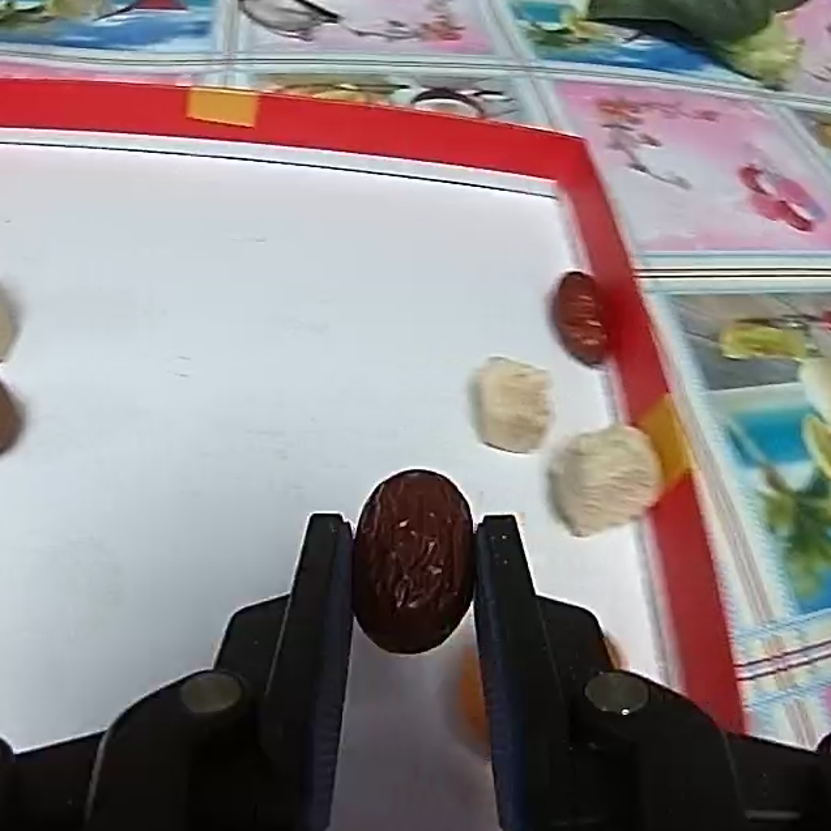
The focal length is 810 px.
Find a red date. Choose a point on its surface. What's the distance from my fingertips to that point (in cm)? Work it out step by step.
Where the fingertips would meet: at (409, 541), depth ≈ 13.1 cm
Red date: at (413, 558), depth ≈ 11.2 cm
Ahead = object depth - fingertip depth = 11.2 - 13.1 = -1.9 cm
Right of the fingertips ≈ 0.1 cm
Down from the fingertips ≈ -0.2 cm
Total distance = √(ahead² + right² + down²) = √((-1.9)² + 0.1² + (-0.2)²) = 1.9 cm
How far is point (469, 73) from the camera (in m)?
0.354
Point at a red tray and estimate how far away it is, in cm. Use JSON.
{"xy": [109, 106], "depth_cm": 25.9}
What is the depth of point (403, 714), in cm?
15.4
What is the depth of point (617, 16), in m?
0.410
